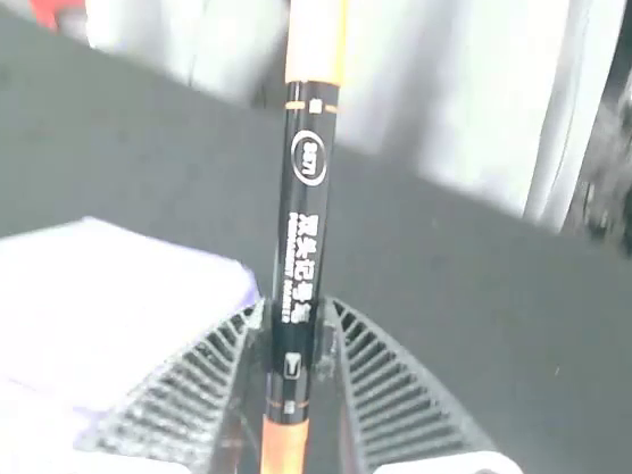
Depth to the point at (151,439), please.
87 millimetres.
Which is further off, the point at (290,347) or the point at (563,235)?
The point at (563,235).
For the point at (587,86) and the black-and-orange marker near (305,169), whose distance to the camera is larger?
The point at (587,86).
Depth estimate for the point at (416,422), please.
92 millimetres.
